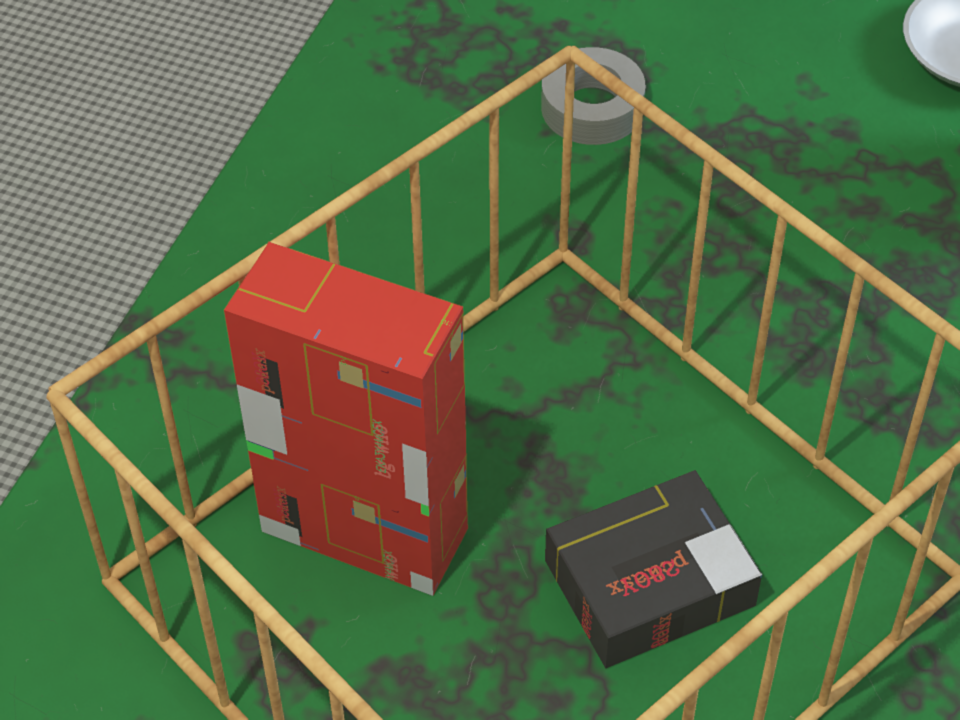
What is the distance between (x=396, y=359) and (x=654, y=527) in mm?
183

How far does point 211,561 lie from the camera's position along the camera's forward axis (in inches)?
30.80

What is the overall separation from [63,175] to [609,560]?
1.144m

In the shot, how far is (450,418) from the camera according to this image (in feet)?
2.871

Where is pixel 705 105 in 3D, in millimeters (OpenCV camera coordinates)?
(128, -145, 1144)

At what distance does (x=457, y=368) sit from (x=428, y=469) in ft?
0.151

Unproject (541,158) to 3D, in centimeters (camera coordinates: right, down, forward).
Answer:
(3.4, -11.2, 112.0)

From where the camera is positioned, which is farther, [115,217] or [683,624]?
[115,217]

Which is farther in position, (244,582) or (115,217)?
(115,217)

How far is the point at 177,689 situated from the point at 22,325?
964 millimetres

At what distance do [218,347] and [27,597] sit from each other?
168mm

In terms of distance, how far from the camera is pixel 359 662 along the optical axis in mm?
929

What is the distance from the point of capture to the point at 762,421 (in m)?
1.005

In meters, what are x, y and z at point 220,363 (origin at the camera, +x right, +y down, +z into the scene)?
(-0.133, 0.002, 1.035)

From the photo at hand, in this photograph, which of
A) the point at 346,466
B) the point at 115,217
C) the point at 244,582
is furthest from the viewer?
the point at 115,217

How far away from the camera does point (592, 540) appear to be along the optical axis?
0.933m

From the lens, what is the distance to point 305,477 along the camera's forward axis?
36.00 inches

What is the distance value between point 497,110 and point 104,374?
0.253 m

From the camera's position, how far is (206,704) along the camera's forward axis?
916 millimetres

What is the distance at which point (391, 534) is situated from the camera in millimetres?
921

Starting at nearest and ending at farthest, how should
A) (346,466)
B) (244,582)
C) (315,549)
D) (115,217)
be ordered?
(244,582) < (346,466) < (315,549) < (115,217)

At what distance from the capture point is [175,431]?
35.92 inches

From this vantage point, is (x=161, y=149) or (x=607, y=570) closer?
(x=607, y=570)
